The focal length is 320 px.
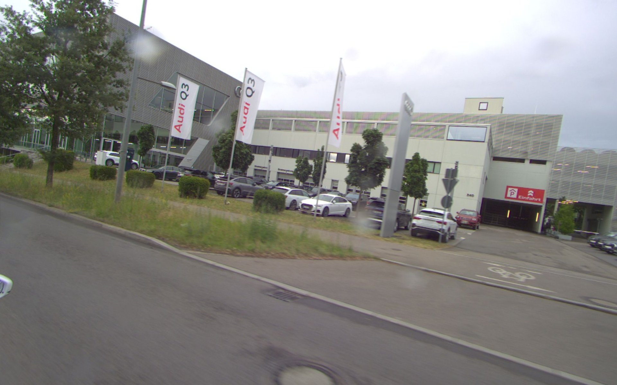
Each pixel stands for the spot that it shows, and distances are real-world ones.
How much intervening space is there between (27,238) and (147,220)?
2.97 metres

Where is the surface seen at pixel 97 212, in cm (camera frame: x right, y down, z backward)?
(-672, 36, -1005)

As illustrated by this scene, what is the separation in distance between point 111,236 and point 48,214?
4.10 m

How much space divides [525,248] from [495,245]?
2.54 meters

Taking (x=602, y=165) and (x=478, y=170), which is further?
(x=602, y=165)

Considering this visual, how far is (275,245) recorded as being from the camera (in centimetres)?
817

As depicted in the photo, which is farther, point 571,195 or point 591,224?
point 591,224

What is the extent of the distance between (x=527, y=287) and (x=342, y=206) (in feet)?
48.8

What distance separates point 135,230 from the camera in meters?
8.35

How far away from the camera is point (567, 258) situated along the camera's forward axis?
16743 millimetres

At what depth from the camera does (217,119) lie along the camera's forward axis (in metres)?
59.1

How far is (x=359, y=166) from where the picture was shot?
2035cm

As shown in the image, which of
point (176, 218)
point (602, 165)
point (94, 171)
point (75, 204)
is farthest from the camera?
point (602, 165)

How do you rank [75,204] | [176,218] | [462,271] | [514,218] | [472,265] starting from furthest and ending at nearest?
[514,218], [75,204], [176,218], [472,265], [462,271]

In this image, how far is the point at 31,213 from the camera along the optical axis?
9.89 meters

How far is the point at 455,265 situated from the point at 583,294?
102 inches

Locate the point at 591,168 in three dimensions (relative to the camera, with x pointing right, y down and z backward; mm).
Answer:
(40142, -4421, -45210)

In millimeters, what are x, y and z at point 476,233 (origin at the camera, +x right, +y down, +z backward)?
(13644, 2524, -26057)

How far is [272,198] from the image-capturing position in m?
16.3

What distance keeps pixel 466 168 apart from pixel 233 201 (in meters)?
32.1

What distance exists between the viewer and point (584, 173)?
1795 inches

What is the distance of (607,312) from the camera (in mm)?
5837

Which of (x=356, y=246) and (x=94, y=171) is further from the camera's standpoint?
(x=94, y=171)
